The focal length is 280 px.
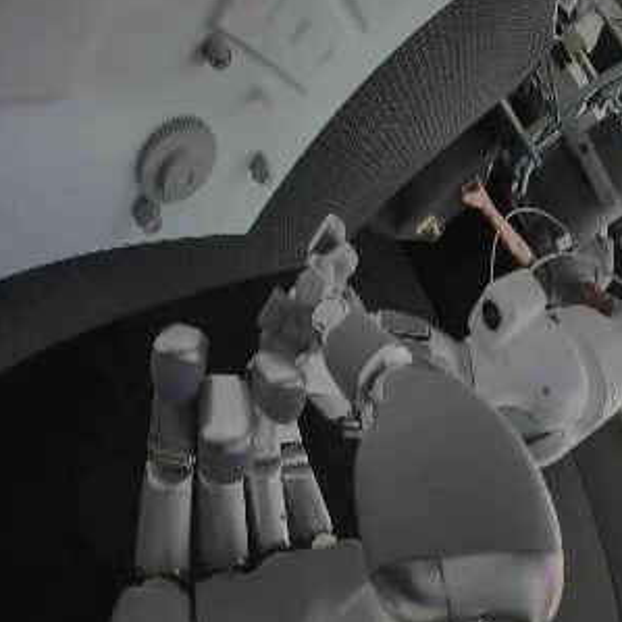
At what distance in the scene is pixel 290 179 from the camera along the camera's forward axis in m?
0.338

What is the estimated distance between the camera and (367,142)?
0.372 m

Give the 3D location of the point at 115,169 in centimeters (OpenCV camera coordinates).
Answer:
(-13.0, -8.1, 16.0)

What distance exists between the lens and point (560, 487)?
1.425 metres

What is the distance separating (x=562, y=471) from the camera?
146.2 cm

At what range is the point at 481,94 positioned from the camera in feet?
1.336

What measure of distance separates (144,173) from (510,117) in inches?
49.03

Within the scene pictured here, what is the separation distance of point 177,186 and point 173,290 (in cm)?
18.7

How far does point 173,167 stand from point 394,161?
1.345 ft

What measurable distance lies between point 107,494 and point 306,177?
0.532 m

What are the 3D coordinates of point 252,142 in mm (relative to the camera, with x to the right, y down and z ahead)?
(-53, -122, 240)

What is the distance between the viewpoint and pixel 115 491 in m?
0.398

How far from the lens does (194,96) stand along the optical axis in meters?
0.163

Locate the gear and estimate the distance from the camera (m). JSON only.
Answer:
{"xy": [177, 157], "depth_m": 0.178}

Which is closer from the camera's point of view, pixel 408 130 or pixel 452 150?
pixel 408 130

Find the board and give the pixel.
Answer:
[34,134]

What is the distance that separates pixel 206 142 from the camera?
192mm

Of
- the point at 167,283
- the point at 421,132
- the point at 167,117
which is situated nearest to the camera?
the point at 167,117

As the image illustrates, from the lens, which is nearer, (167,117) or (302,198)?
(167,117)
